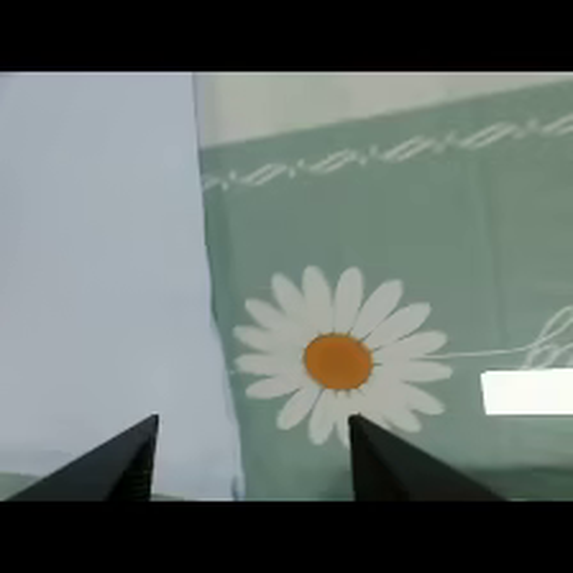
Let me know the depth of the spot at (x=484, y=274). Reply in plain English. From the lens, the spot at (x=484, y=274) is about 301 mm away.
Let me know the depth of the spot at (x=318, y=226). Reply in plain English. From the lens, the spot at (x=318, y=226) is about 310 mm away.
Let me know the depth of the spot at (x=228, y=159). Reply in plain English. From the lens, the spot at (x=228, y=159) is about 306 mm away.
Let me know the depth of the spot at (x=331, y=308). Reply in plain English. From the lens, the spot at (x=331, y=308) is about 328 mm away.
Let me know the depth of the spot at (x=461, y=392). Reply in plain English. From the lens, the spot at (x=461, y=392) is about 331 mm away.
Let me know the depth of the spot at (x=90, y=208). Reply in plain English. From the lens, the spot at (x=90, y=208) is about 333 mm away.
